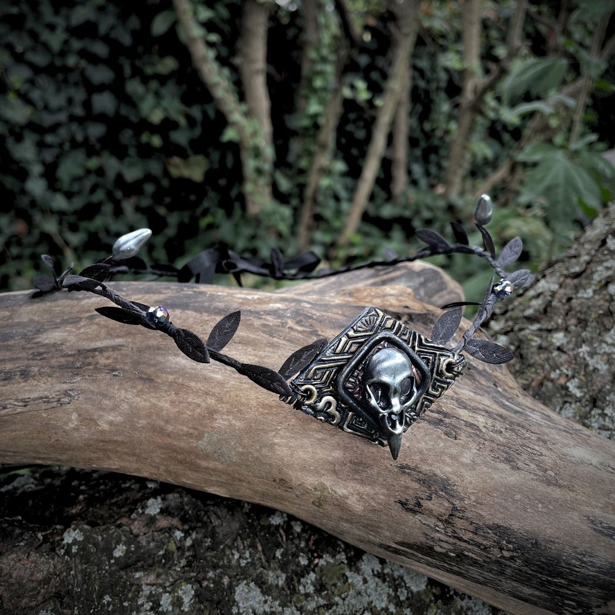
Q1. Determine the physical width of the silver metal bead seen at (130, 243). I need it in cm.
A1. Looks like 0.8 centimeters.

Q2. Is the width of the diamond-shaped focal pendant seen at (375, 379) above 3 centimeters?
A2. Yep

Q3. How wide is the silver raven skull seen at (391, 392) from the gripper's point of view in cm?
A3. I'd put it at 1.7 centimeters.

Q4. how long is the silver metal bead seen at (130, 243) actually, not in the image
I need it in cm.
A4. It measures roughly 1.6 centimeters.

